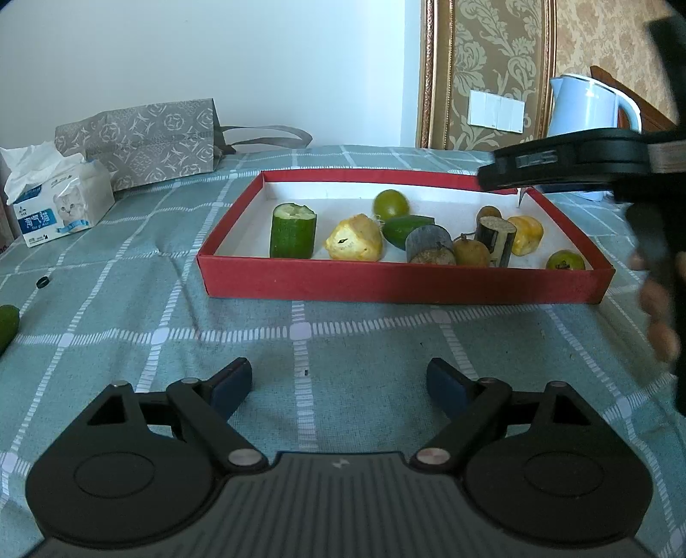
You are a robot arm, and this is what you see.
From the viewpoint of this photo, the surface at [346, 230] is 0.227 metres away.
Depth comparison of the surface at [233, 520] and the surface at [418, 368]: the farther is the surface at [418, 368].
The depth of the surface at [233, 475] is 0.054 metres.
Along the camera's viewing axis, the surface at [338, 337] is 0.186 metres out.
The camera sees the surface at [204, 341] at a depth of 0.179 metres.
